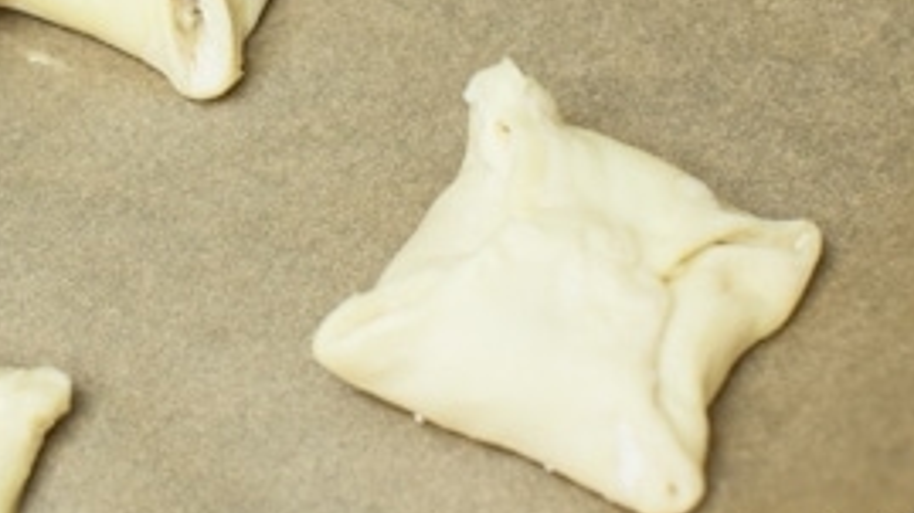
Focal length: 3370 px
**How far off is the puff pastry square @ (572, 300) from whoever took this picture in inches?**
Roughly 17.5 in

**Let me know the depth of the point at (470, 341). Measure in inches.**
Roughly 17.4 in

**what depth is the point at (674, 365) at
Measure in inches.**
Roughly 17.3 in

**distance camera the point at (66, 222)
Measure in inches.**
Roughly 18.7 in

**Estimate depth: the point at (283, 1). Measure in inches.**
Roughly 19.4 in

